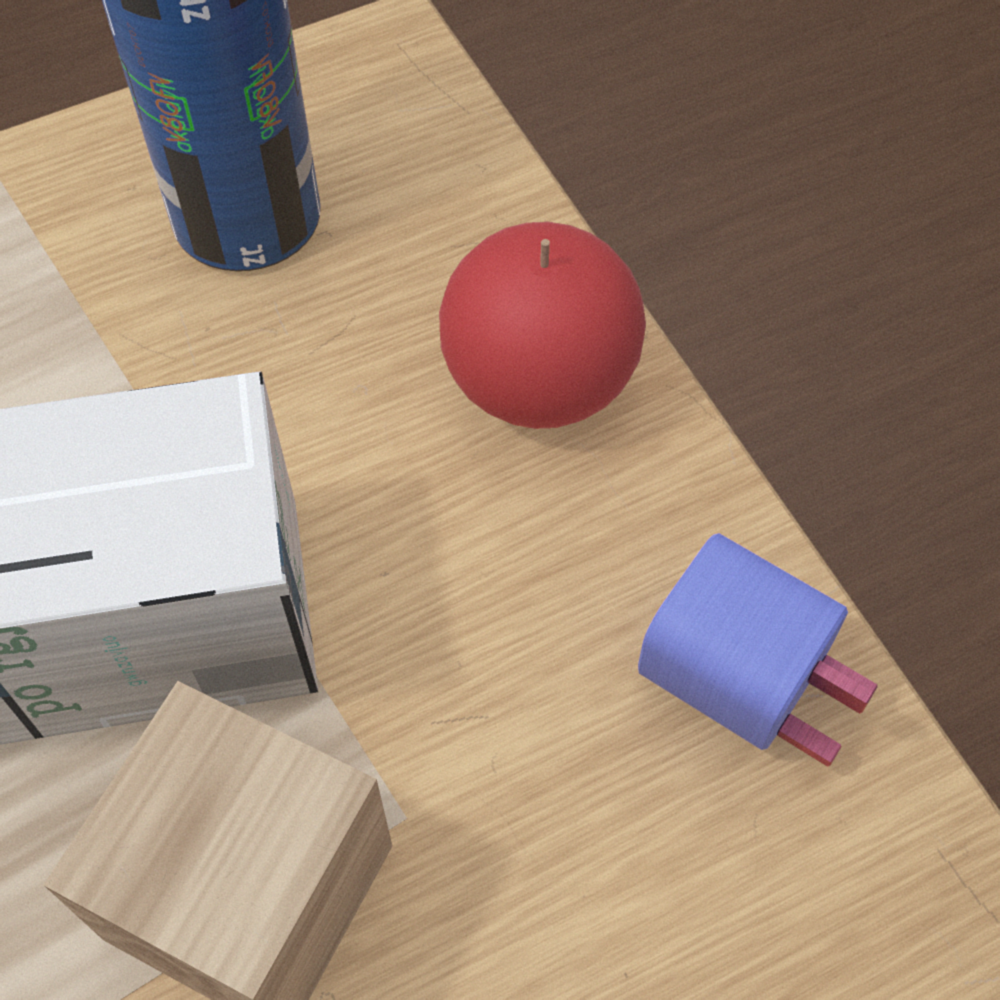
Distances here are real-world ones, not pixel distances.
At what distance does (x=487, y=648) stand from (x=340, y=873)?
9.6 centimetres

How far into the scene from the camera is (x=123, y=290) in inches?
19.27

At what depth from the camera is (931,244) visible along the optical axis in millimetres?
1615

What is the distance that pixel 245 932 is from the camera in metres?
0.324

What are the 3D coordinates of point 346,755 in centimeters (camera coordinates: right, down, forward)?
(-4.4, 7.4, 40.5)

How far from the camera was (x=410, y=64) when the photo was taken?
54.4cm

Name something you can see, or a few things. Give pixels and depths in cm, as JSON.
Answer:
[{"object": "charger", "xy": [750, 648], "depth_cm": 38.0}]

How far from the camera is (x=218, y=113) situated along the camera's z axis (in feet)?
1.393

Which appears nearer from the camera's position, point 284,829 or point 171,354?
point 284,829

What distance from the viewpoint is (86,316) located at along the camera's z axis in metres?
0.483

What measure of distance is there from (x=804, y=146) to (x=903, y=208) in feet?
0.470

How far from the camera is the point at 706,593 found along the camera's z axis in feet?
1.274

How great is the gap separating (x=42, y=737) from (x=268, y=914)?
11.6 cm

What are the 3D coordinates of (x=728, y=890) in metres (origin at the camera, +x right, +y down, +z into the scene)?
(0.063, 0.107, 0.386)

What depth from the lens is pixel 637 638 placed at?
0.424 metres

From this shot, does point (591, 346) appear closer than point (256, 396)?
No

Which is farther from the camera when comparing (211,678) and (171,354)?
(171,354)

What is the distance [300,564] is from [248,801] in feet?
0.324
